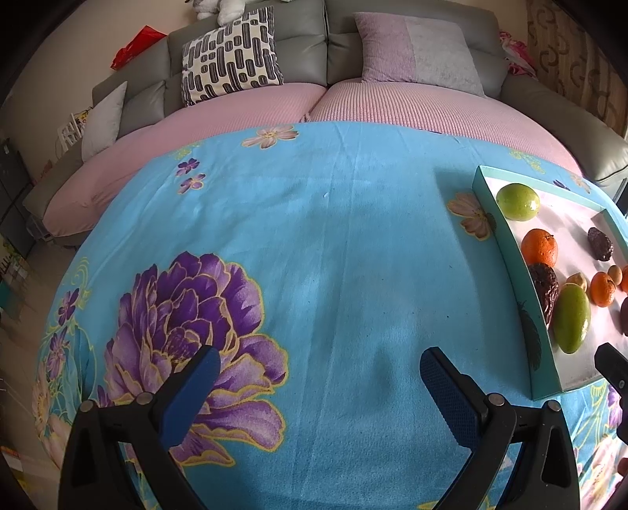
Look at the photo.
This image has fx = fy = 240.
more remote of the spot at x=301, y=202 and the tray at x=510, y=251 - the spot at x=301, y=202
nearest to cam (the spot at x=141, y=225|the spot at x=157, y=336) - the spot at x=157, y=336
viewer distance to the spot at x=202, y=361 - 89 mm
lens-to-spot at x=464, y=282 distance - 159 mm
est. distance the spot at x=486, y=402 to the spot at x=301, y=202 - 217 mm
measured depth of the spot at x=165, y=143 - 455 mm
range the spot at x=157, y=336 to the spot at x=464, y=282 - 242 mm
